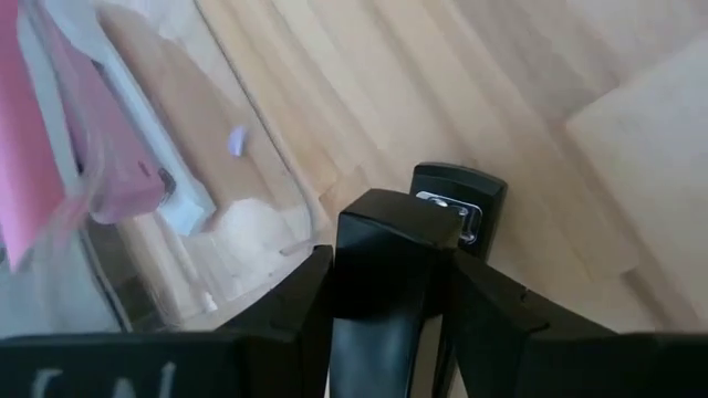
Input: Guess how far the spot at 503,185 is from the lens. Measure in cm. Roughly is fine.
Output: 12 centimetres
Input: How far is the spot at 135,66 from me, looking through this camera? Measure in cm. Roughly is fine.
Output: 22 centimetres
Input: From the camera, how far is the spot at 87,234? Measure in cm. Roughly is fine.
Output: 24 centimetres
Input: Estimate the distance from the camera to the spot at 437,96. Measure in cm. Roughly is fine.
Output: 13 centimetres
